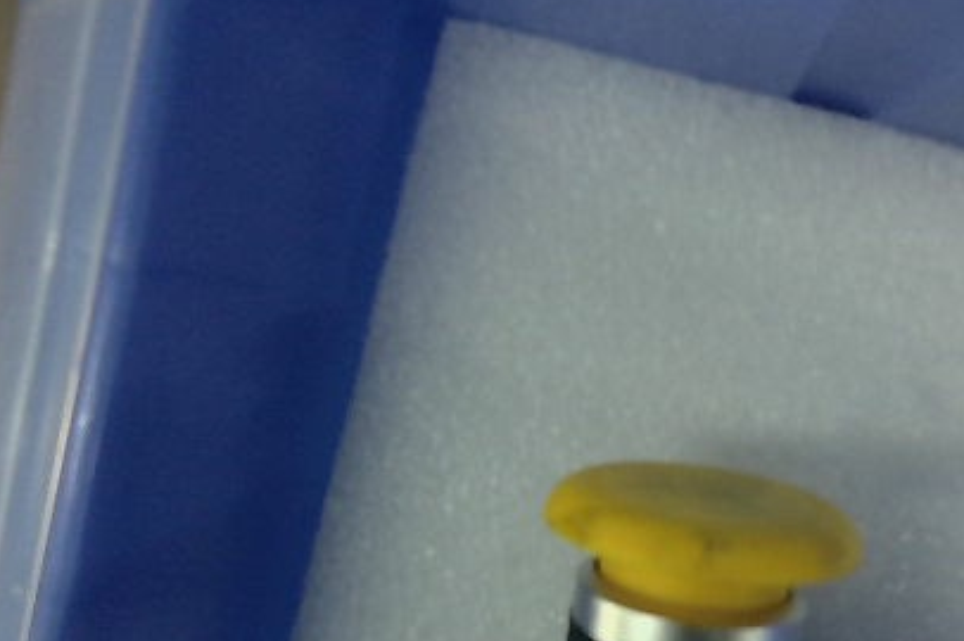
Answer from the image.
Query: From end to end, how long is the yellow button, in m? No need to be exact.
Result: I make the yellow button about 0.04 m.
